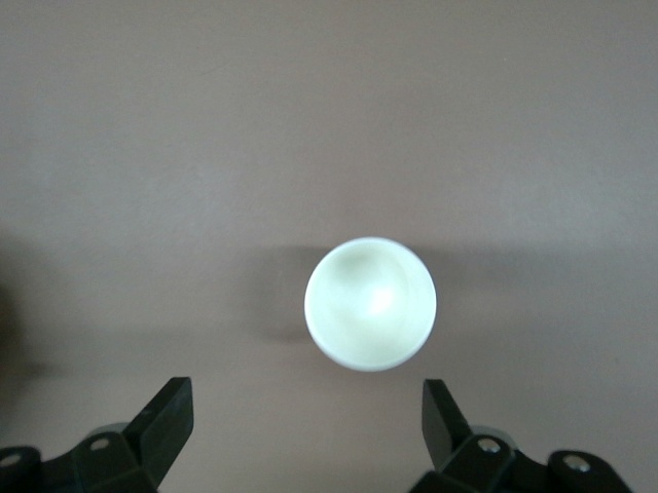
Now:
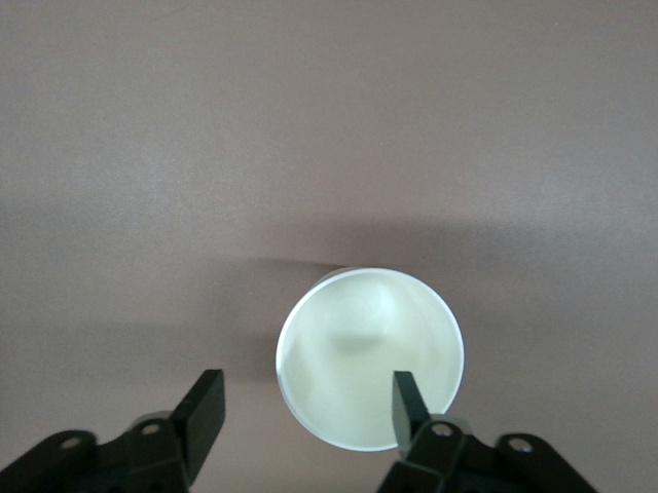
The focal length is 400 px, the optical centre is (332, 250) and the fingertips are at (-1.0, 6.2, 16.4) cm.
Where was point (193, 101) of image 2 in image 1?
[234, 130]
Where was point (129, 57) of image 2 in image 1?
[186, 100]
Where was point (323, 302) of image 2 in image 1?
[334, 277]
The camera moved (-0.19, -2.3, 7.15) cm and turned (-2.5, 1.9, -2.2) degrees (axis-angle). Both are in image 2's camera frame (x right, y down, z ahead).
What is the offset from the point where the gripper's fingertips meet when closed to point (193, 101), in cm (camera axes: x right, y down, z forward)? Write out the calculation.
Same point in image 1: (234, 130)
Lens distortion: small
Without the rotation = (234, 130) rotated by (2.5, -1.9, 2.2) degrees = (223, 106)
Disparity in x = 223 - 193 = 30 px
Pixels from centre = 223 - 332 = -109 px
Depth = (focal length * move right - pixels from centre * move ahead) / disparity = (400 * (-0.19) - (-109) * 7.15) / 30 = (-76 - (-779.35)) / 30 = 703.35 / 30 = 23.4 cm
Right of the camera: about -8.2 cm
Down from the camera: about -8.9 cm
From the fingertips = (right, down, depth) - fingertips = (-8.2, -8.9, 23.4) - (-1.0, 6.2, 16.4) = (-7.2, -15.1, 7.0) cm
Is that point where the fingertips would close? no
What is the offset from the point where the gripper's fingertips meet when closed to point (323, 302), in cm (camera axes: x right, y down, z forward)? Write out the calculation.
Same point in image 1: (334, 277)
Lens distortion: small
Without the rotation = (334, 277) rotated by (2.5, -1.9, 2.2) degrees = (320, 259)
Disparity in y = 259 - 302 = -43 px
Pixels from centre = 259 - 250 = 9 px
Depth = (focal length * move down - pixels from centre * move ahead) / disparity = (400 * (-2.3) - 9 * 7.15) / (-43) = (-920 - 64.35) / (-43) = -984.35 / (-43) = 22.9 cm
Right of the camera = (x - centre x) * depth / focal length = (323 - 332) * 22.9 / 400 = -0.5 cm
Down from the camera = (y - centre y) * depth / focal length = (302 - 250) * 22.9 / 400 = 3.0 cm
From the fingertips = (right, down, depth) - fingertips = (-0.5, 3.0, 22.9) - (-1.0, 6.2, 16.4) = (0.5, -3.2, 6.5) cm
Is that point where the fingertips would close? no
